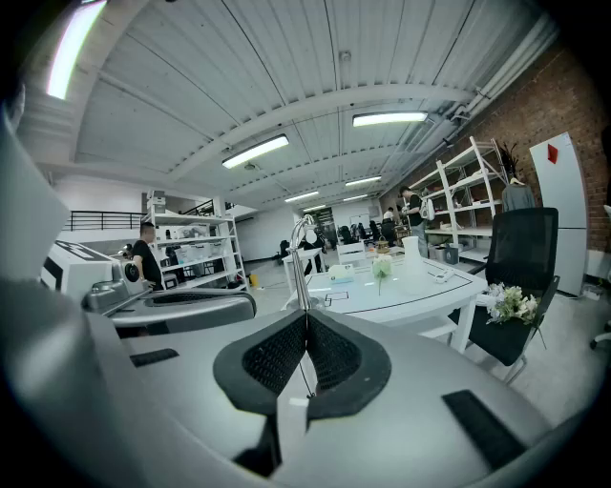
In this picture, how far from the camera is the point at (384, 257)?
67.8cm
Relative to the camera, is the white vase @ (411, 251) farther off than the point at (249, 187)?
No
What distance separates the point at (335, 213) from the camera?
532.6cm
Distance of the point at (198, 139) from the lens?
165.9cm
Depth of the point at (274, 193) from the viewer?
495.3cm
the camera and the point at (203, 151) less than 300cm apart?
Yes
